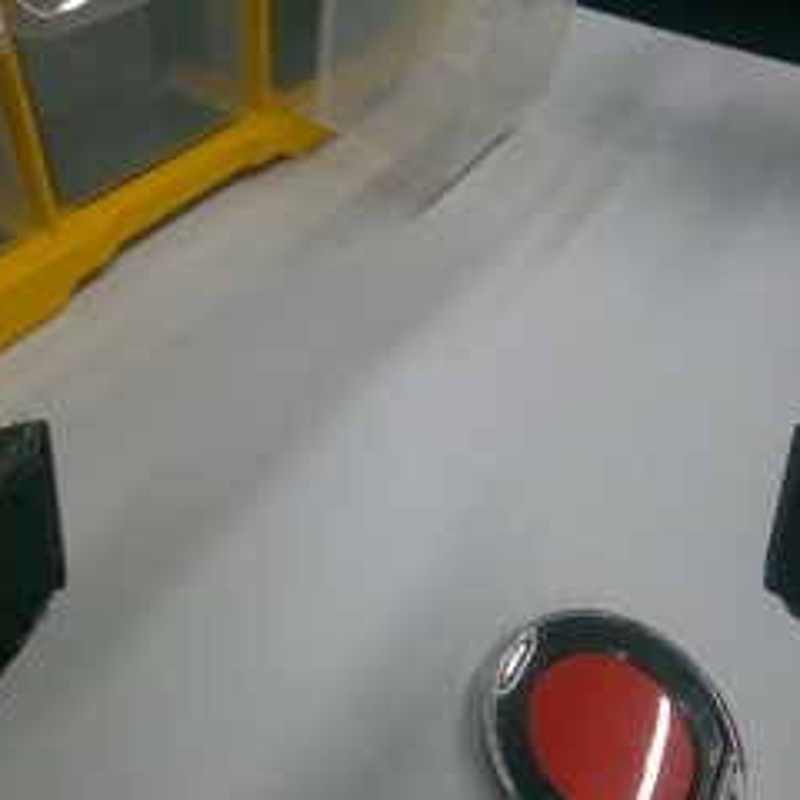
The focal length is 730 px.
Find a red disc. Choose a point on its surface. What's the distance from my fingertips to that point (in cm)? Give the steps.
Where the fingertips would meet: at (411, 448), depth ≈ 11.4 cm
Red disc: at (608, 728), depth ≈ 17.6 cm
Ahead = object depth - fingertip depth = 17.6 - 11.4 = 6.2 cm
Right of the fingertips ≈ 5.4 cm
Down from the fingertips ≈ 7.3 cm
Straight-line distance = √(ahead² + right² + down²) = √(6.2² + 5.4² + 7.3²) = 11.0 cm
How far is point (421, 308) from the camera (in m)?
0.290
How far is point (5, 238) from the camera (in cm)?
25.1
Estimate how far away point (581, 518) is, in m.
0.228
